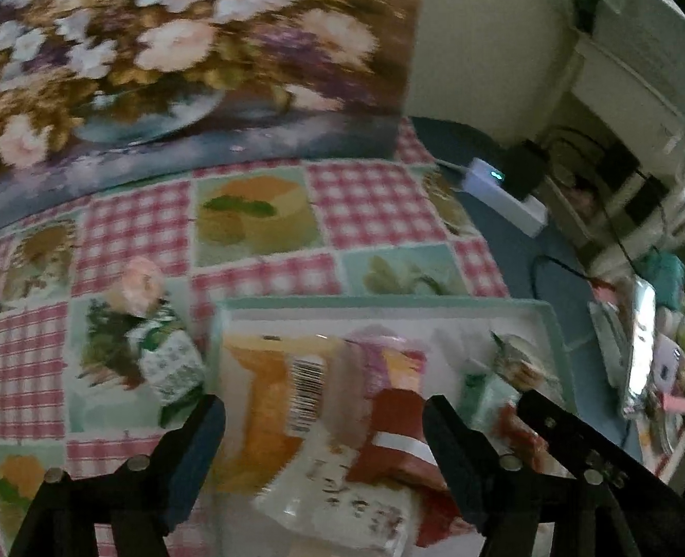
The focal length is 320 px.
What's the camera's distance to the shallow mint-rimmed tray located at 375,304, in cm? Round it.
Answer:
23 centimeters
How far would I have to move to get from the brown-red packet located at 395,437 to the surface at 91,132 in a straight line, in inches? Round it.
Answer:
15 inches
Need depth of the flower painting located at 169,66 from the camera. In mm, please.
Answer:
219 millimeters
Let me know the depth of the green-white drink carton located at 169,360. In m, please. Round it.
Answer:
0.18 meters
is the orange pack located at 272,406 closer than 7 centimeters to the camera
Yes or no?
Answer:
No
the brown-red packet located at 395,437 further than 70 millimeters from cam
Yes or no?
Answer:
Yes
